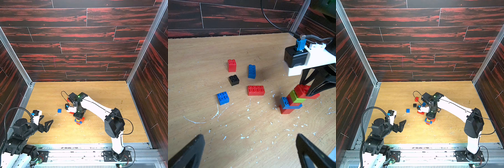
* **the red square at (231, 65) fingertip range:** 13 inches
